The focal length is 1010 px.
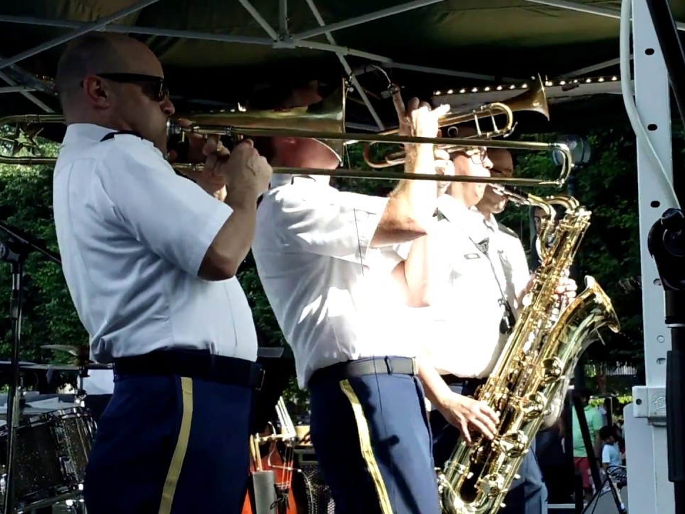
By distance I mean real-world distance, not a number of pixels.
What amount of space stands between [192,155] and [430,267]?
0.89m

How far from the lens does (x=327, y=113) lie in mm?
3200

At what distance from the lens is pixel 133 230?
2.35 metres

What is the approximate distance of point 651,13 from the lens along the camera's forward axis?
1.67m

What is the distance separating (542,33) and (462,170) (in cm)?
68

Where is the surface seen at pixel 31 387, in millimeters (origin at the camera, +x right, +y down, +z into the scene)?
(-2723, 1142, 8928)

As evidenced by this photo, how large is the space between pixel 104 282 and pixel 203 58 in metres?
2.28

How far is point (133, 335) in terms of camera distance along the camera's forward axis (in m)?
2.35

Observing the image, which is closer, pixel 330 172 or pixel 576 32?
pixel 330 172

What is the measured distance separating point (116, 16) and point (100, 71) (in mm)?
1434

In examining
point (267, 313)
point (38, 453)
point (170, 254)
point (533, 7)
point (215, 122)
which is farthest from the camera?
point (267, 313)

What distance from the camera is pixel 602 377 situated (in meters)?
16.6

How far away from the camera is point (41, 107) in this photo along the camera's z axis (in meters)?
4.73

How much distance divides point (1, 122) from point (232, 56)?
1465mm

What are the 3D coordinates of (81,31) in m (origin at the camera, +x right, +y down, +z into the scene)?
(-1.04, -0.90, 4.07)

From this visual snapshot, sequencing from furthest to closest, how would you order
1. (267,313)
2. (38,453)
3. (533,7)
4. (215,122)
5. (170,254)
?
(267,313) → (38,453) → (533,7) → (215,122) → (170,254)

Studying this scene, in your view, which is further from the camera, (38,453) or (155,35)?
(38,453)

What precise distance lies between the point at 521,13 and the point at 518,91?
409 mm

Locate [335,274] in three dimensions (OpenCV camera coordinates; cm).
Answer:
(-2, 5, 308)

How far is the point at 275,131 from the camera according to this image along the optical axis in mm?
2973

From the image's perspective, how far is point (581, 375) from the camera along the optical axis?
8651 millimetres

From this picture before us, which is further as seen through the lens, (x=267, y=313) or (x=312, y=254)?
(x=267, y=313)

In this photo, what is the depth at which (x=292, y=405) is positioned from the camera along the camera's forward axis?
17.2 metres
